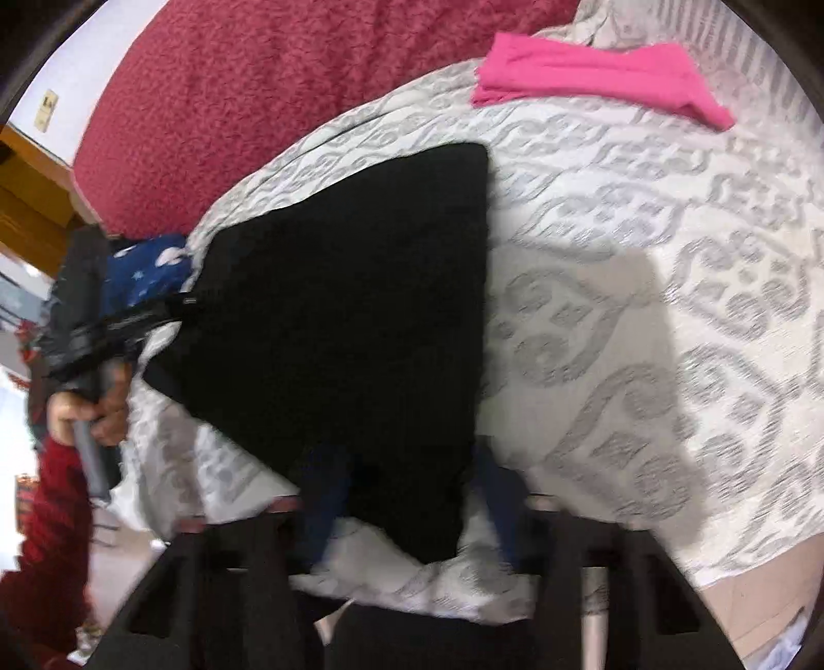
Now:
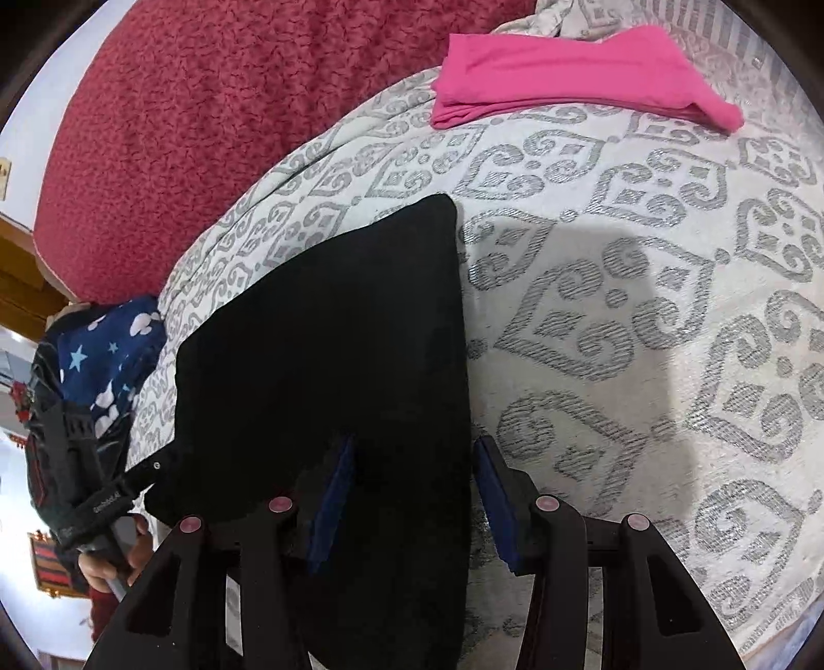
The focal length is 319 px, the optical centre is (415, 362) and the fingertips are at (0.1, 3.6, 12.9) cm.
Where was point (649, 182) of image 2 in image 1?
[641, 154]
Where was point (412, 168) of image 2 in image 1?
[451, 131]
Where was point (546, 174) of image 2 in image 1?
[560, 142]
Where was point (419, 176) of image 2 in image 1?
[457, 137]
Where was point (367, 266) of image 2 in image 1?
[407, 189]
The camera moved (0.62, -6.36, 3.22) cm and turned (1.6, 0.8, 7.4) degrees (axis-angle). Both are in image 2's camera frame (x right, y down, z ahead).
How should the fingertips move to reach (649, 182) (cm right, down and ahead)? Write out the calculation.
Match in image 1: (641, 154)
Lens distortion: too large to triangulate
Estimated depth: about 12.5 cm
Right of the camera: about 13.7 cm
Down from the camera: about -10.5 cm
Offset = (right, down, depth) - fingertips = (13.7, -10.5, 12.5) - (0.1, 3.6, 12.9) = (13.6, -14.1, -0.4) cm
Between the fingers? no
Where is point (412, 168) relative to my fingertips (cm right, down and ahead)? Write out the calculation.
Match in image 1: (451, 131)
Lens distortion: too large to triangulate
Estimated depth: about 23.3 cm
Right of the camera: about -0.2 cm
Down from the camera: about -16.3 cm
Offset = (right, down, depth) - fingertips = (-0.2, -16.3, 23.3) - (0.1, 3.6, 12.9) = (-0.3, -19.9, 10.4) cm
Between the fingers? no
